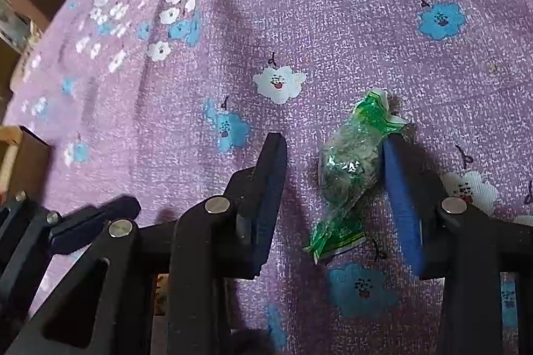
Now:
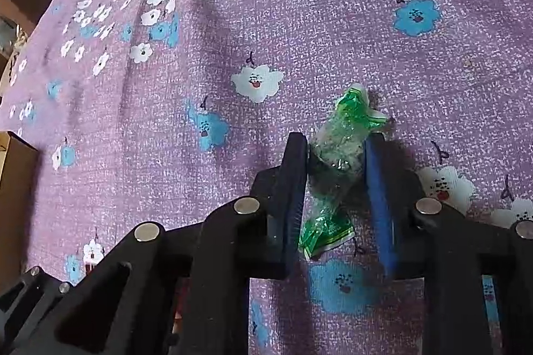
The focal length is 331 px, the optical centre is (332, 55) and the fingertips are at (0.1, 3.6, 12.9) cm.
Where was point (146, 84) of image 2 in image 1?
[163, 82]
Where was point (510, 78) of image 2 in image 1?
out of view
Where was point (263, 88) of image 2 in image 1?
[285, 89]
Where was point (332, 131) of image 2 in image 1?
[347, 134]
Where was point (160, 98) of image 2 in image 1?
[177, 97]
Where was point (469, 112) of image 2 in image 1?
[494, 116]
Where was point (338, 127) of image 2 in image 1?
[353, 130]
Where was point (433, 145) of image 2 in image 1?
[458, 149]
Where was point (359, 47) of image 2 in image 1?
[384, 49]
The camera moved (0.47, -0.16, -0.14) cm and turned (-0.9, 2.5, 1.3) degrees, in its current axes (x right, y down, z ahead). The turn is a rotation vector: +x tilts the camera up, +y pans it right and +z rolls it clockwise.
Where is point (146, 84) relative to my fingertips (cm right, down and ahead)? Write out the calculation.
In image 1: (163, 82)
Lens distortion: too large to triangulate
Depth by eye ≈ 20.1 cm
Right of the camera ≈ -12.8 cm
Down from the camera ≈ 2.0 cm
Offset = (right, down, depth) - fingertips = (-12.8, 2.0, 20.1) - (0.1, 3.6, 12.9) = (-12.9, -1.6, 7.2) cm
Is that point where the fingertips would close? no
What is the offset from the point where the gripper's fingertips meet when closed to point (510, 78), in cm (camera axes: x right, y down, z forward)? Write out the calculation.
In image 1: out of view, so can't triangulate
Depth by eye ≈ 12.2 cm
Right of the camera ≈ 7.4 cm
Down from the camera ≈ 0.9 cm
Offset = (right, down, depth) - fingertips = (7.4, 0.9, 12.2) - (0.1, 3.6, 12.9) = (7.3, -2.7, -0.7) cm
Is that point where the fingertips would close? no
